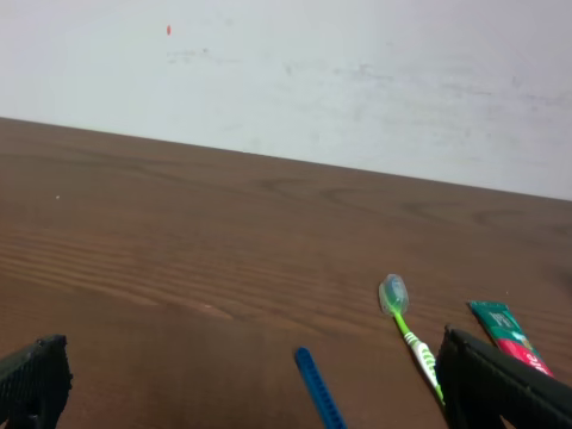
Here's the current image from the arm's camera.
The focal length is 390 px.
Operator: Which side of the toothbrush at column 392, row 291, left or right in the camera view, faces away from the toothpaste at column 493, row 314?
Robot: left
Operator: Someone told to hand over the left one of the toothpaste at column 493, row 314 and the toothbrush at column 392, row 291, as seen in this photo, gives the toothpaste at column 493, row 314. Was that wrong?
Robot: yes
